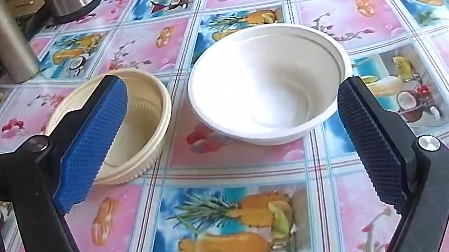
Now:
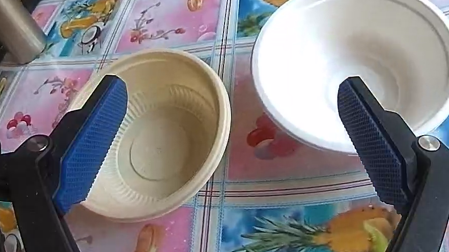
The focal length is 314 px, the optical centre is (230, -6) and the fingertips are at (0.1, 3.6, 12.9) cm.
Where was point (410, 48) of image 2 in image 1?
[319, 76]
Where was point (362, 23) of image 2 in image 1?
[283, 56]
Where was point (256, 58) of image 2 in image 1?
[192, 81]
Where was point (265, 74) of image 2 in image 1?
[198, 92]
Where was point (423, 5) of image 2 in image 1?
[329, 43]
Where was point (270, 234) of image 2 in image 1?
[195, 207]
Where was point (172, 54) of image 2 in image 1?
[136, 73]
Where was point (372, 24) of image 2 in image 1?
[291, 57]
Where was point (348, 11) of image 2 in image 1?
[272, 47]
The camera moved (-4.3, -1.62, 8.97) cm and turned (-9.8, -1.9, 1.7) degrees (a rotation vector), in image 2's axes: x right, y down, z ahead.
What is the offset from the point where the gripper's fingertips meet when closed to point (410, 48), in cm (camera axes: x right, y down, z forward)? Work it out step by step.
In image 1: (319, 76)
Lens distortion: too large to triangulate
Estimated depth ≈ 22.0 cm
Right of the camera ≈ 14.5 cm
Down from the camera ≈ 4.3 cm
From the fingertips = (right, down, depth) - fingertips = (14.5, 4.3, 22.0) - (0.1, 3.6, 12.9) = (14.4, 0.7, 9.1) cm
Between the fingers? no
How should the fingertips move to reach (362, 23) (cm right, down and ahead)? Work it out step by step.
In image 1: (283, 56)
Lens distortion: too large to triangulate
Estimated depth ≈ 24.8 cm
Right of the camera ≈ 11.2 cm
Down from the camera ≈ 2.4 cm
From the fingertips = (right, down, depth) - fingertips = (11.2, 2.4, 24.8) - (0.1, 3.6, 12.9) = (11.1, -1.2, 11.9) cm
Between the fingers? no
